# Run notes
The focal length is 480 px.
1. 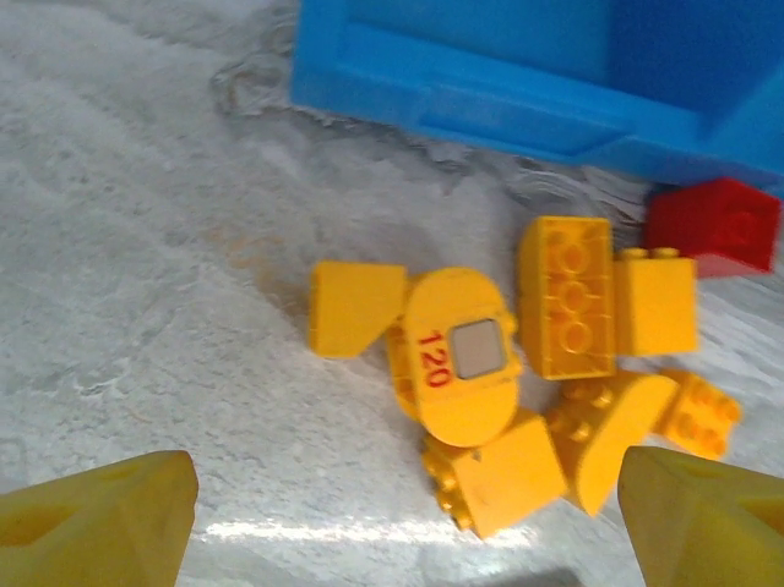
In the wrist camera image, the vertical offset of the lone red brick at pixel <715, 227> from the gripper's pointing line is 14 mm up.
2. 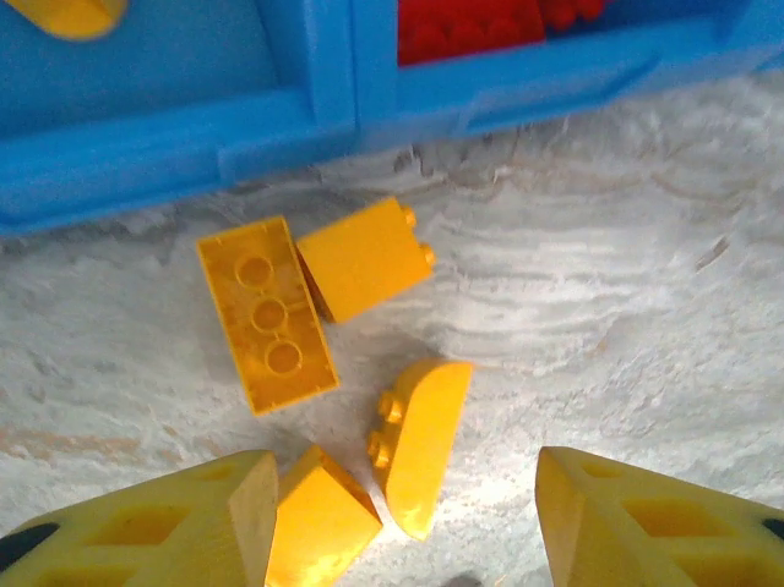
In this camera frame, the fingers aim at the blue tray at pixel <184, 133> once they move up.
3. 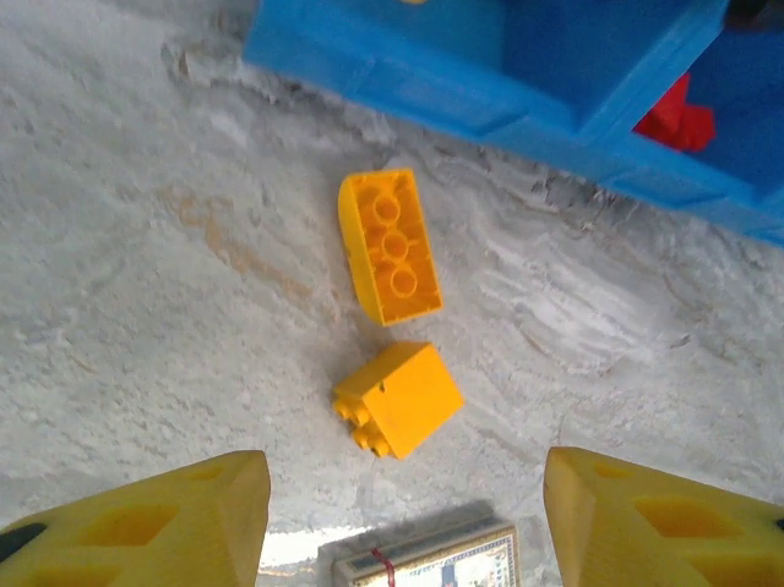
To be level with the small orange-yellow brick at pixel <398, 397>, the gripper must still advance 87 mm.
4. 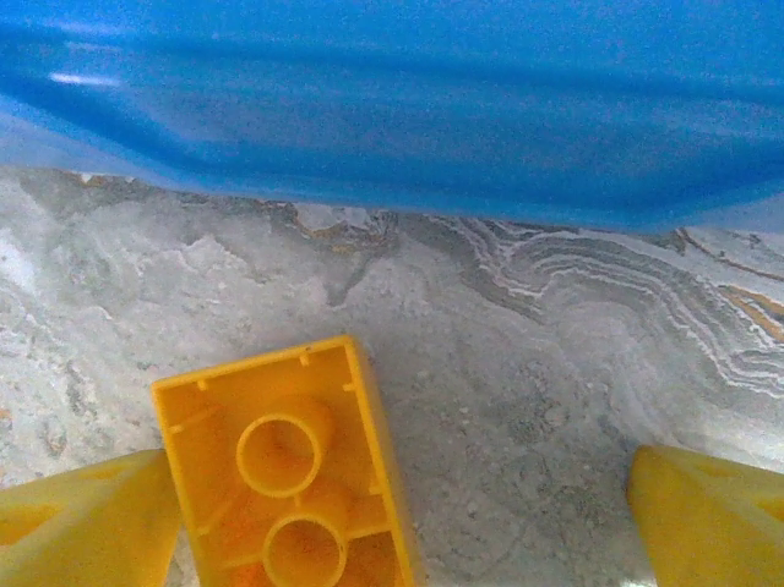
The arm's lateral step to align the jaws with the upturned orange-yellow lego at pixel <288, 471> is 19 mm to the left.
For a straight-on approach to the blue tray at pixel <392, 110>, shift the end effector 2 mm to the left and 68 mm up.
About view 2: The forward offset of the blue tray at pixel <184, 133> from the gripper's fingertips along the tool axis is 70 mm.
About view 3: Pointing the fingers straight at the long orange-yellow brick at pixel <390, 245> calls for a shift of 6 mm to the left and 0 mm up.
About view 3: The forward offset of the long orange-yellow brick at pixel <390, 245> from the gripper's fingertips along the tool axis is 131 mm.
